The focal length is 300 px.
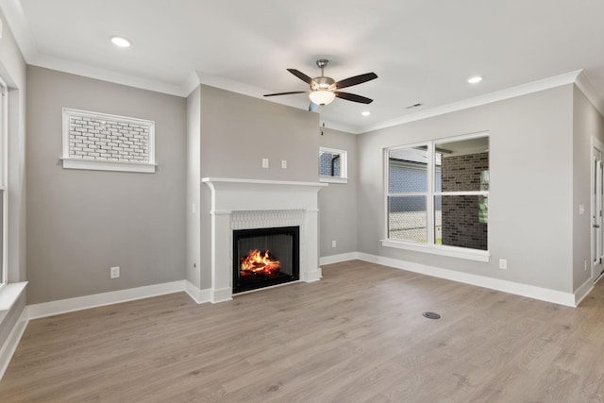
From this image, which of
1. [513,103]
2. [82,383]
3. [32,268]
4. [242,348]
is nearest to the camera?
[82,383]

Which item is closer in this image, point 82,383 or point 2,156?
point 82,383

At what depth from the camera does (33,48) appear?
2.89m

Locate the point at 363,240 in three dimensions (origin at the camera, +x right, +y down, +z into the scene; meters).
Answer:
(1.23, 0.77, 5.96)

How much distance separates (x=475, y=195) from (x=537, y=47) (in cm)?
211

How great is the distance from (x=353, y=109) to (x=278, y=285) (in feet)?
9.69

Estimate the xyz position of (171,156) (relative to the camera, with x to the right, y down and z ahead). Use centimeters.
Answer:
(-168, -58, 387)

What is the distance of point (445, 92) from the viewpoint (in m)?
4.08

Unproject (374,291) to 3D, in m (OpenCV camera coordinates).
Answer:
(0.96, 1.19, 3.97)

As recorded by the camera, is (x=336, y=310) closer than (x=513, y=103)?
Yes

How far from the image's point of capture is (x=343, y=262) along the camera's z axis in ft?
18.7

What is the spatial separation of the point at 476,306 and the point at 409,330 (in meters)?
1.18

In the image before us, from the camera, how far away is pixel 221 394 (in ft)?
6.25

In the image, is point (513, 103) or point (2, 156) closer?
point (2, 156)

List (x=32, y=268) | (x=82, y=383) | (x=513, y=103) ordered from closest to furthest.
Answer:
(x=82, y=383) → (x=32, y=268) → (x=513, y=103)

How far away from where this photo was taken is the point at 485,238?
4293 millimetres

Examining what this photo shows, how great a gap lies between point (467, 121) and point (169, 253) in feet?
14.9

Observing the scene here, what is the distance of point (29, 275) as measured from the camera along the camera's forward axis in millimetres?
3027

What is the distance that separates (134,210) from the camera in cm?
360

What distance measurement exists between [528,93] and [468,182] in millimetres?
1346

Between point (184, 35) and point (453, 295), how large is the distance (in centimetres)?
417

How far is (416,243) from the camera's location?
514cm

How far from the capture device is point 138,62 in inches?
127
